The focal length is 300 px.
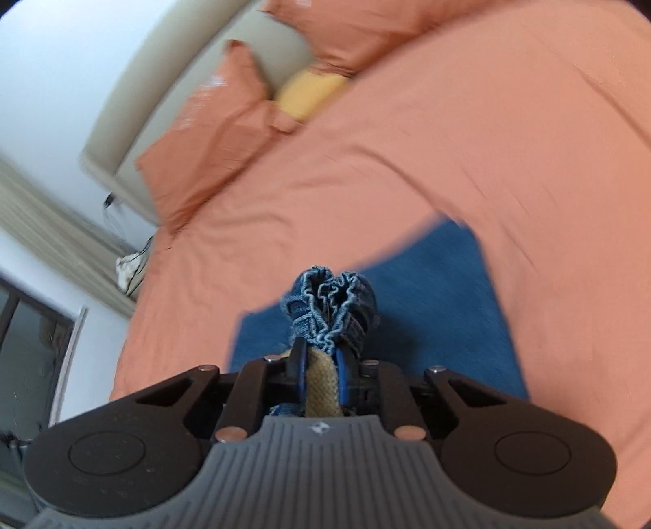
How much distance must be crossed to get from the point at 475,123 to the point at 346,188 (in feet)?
0.74

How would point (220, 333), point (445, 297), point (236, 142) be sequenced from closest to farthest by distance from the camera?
1. point (445, 297)
2. point (220, 333)
3. point (236, 142)

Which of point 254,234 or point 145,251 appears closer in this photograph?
point 254,234

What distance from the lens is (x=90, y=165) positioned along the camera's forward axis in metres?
1.12

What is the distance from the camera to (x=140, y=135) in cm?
105.3

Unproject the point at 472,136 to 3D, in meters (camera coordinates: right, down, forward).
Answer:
(0.194, -0.184, 0.331)

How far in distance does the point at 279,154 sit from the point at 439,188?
20.83 inches

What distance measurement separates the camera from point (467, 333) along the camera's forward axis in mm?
240

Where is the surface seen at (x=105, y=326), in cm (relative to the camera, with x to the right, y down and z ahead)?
(-138.7, 31.2, 152.6)

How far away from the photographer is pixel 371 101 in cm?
55.9

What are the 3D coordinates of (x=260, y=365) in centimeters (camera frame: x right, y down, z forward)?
(-2.1, 2.9, 9.3)

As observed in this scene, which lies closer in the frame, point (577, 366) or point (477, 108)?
point (577, 366)

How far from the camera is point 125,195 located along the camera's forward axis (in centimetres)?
126.8

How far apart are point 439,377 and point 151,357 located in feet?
2.84

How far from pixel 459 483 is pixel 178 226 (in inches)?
46.93

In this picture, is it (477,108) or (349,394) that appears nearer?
(349,394)

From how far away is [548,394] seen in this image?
0.557ft

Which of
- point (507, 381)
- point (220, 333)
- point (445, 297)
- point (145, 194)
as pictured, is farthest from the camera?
point (145, 194)

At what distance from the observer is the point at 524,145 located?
271mm

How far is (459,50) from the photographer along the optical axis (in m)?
0.44

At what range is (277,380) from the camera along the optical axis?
9.2 centimetres

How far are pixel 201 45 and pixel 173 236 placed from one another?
76.9 cm

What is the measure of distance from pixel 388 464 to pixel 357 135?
1.853 feet
